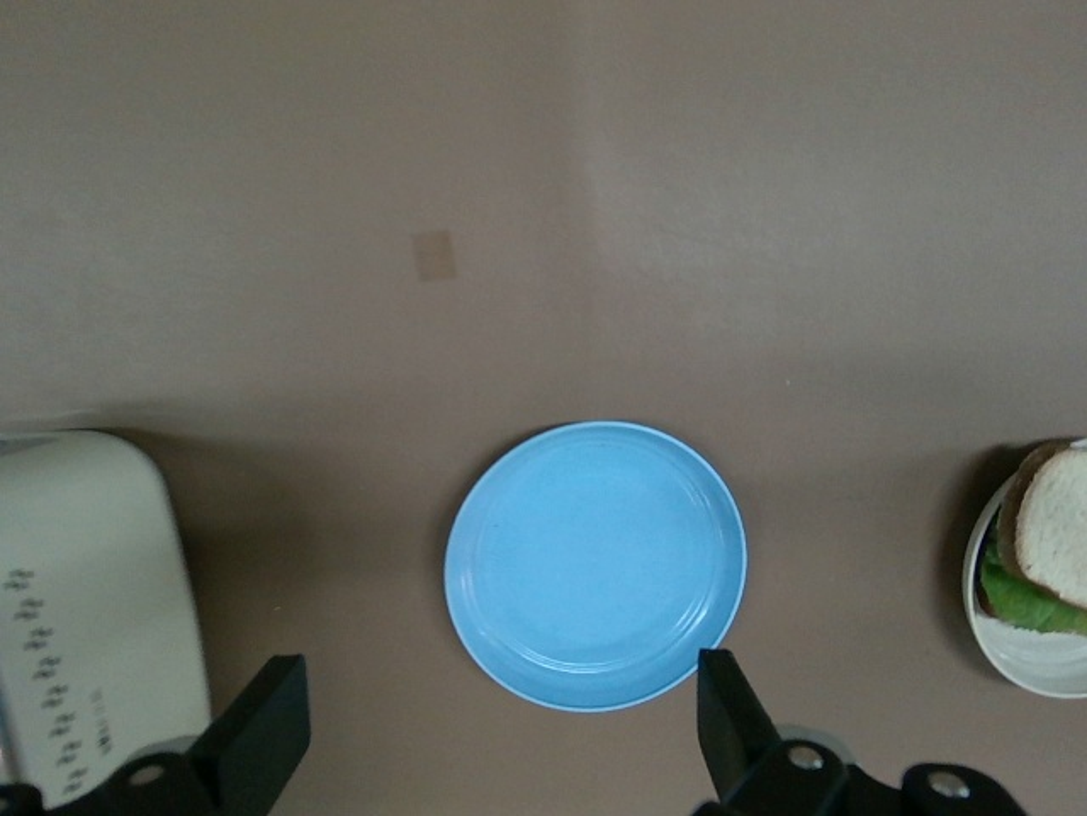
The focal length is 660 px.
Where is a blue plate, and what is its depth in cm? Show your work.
Position in the image: (595, 563)
Edges: (444, 567), (746, 567)
Size in pixels = 746 - 444 = 302 px
True size ≈ 20.1 cm
Depth = focal length * true size / size in pixels = 660 * 20.1 / 302 = 43.9 cm
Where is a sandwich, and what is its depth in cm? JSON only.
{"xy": [1057, 541], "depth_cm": 43.9}
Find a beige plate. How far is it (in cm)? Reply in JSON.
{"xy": [1021, 657], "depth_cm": 48.9}
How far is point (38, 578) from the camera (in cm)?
27.6
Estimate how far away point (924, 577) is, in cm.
48.4
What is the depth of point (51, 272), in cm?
38.3
